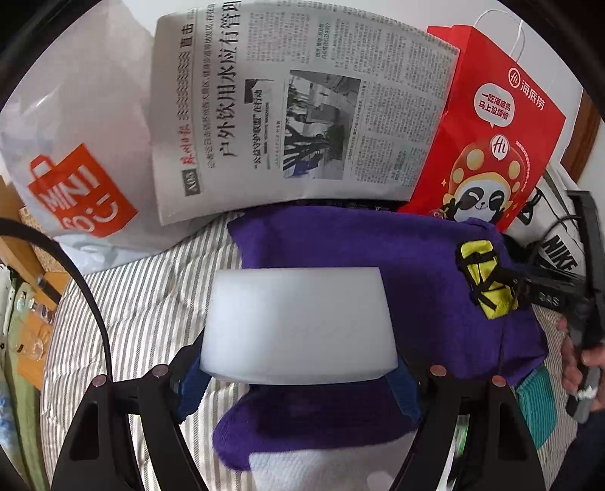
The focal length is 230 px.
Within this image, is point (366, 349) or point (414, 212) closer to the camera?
point (366, 349)

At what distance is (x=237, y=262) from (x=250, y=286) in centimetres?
13.9

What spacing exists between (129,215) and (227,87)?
132mm

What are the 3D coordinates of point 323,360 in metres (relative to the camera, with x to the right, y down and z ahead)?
(0.009, 0.036, 0.081)

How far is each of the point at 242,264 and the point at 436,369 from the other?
163 millimetres

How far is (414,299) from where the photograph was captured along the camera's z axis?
21.4 cm

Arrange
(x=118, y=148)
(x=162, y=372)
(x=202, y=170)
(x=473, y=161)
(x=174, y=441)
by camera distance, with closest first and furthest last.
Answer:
(x=174, y=441) < (x=162, y=372) < (x=118, y=148) < (x=202, y=170) < (x=473, y=161)

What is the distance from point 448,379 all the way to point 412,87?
224mm

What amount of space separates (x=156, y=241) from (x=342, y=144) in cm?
20.6

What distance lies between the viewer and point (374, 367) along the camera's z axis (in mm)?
80

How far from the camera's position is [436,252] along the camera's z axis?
253mm

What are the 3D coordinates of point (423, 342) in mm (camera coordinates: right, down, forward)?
(117, 75, 187)

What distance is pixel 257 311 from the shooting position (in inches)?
3.57

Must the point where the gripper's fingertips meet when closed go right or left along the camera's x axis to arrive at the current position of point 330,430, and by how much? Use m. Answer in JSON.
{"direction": "right", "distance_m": 0.020}

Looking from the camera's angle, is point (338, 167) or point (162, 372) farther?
point (338, 167)

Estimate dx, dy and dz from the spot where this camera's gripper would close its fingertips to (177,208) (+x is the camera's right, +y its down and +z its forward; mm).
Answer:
(-87, -74, 18)

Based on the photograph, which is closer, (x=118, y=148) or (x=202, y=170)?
(x=118, y=148)

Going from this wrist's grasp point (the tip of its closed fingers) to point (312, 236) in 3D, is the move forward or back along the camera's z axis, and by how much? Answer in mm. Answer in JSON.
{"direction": "forward", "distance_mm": 102}

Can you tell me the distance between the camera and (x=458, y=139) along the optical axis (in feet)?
0.60

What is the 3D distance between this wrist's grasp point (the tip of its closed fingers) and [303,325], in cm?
4.4

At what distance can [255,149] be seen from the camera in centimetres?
18.1

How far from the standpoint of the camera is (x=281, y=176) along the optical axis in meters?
0.20

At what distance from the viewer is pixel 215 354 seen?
8.2 centimetres

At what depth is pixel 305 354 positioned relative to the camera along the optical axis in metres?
0.08

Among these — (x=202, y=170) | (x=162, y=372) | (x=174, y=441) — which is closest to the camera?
(x=174, y=441)

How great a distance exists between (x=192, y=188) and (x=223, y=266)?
0.09m

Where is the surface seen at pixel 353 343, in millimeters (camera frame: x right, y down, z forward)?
(21, 31, 84)
